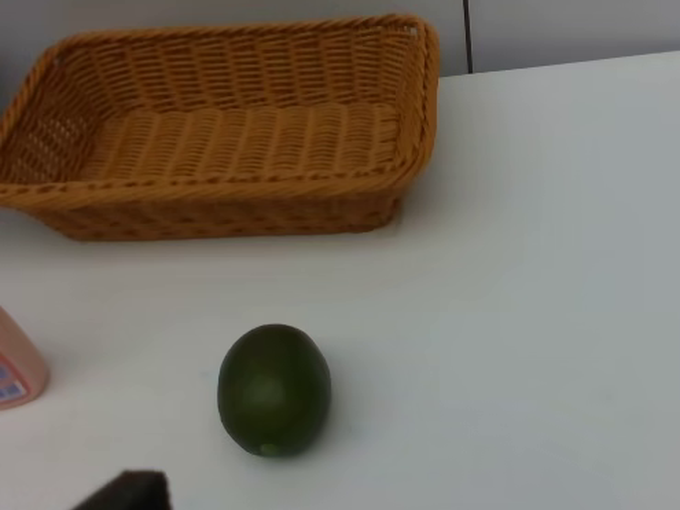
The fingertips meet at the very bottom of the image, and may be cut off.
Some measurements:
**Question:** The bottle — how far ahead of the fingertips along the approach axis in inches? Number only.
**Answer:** 12.0

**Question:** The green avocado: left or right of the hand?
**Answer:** left

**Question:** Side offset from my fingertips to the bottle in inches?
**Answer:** left 9.0

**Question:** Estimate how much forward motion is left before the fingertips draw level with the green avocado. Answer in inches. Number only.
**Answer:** 10.3

